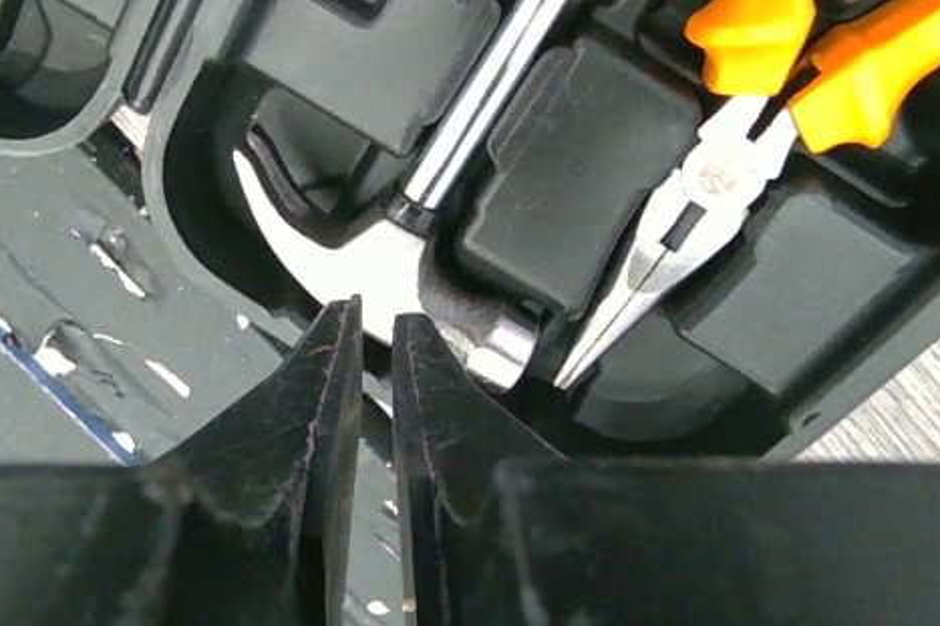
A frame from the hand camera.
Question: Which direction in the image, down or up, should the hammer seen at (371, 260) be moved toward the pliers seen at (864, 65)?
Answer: Up

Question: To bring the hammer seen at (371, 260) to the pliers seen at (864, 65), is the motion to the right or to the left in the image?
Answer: Right

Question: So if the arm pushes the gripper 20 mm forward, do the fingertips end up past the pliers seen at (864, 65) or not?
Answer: No

